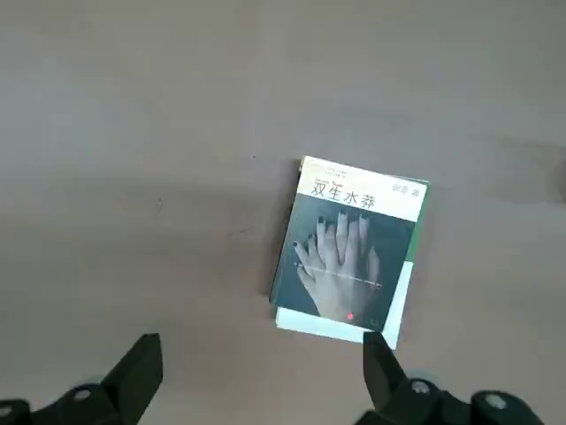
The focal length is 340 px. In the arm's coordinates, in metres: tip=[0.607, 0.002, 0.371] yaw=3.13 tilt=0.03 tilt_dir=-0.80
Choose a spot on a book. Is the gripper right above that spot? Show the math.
Book: at (345, 267)
Spot straight below the gripper: (284, 227)
Offset right in the image ≈ 0.085 m
Offset up in the image ≈ -0.049 m
Image right, in the arm's axes = (cos(yaw), sin(yaw)) = (cos(3.13), sin(3.13)) = (-1.000, 0.012)
Image up, in the arm's axes = (-sin(yaw), cos(yaw)) = (-0.012, -1.000)
Move = offset right * image right + offset up * image up = 0.085 * (-1.000, 0.012) + (-0.049) * (-0.012, -1.000) = (-0.084, 0.050) m
Target = tip + move = (0.607, 0.002) + (-0.084, 0.050) = (0.523, 0.052) m
Distance to move = sqrt((-0.084)^2 + 0.050^2) = 0.098 m
Lined up (within 0.02 m)? 0.098 >= 0.02, so no
